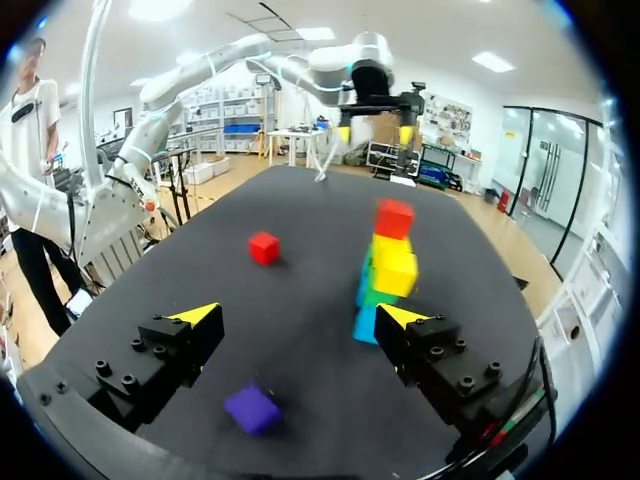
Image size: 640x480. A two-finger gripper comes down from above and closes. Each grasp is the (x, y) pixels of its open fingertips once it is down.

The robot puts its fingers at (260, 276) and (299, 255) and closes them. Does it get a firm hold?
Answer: No

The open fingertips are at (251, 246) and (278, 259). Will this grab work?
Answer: Yes

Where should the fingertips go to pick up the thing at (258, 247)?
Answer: [[246, 263], [284, 245]]

